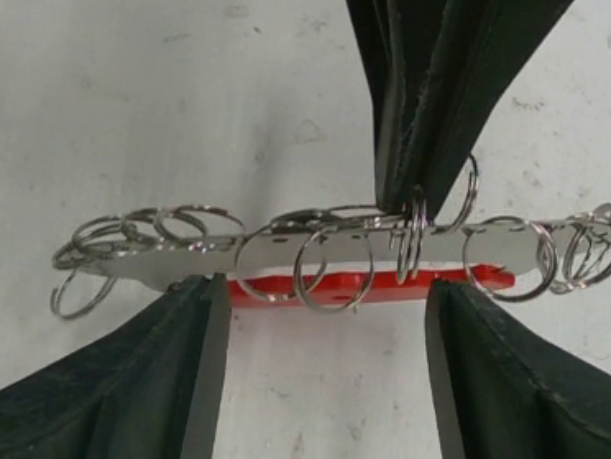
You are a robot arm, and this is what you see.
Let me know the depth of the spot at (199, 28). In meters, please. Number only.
0.286
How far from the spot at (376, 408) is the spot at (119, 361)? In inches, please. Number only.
7.2
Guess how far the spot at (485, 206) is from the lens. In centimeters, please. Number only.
31.4
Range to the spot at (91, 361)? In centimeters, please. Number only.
9.9
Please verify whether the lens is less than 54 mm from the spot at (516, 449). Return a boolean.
false
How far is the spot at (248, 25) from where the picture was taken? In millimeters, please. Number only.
296
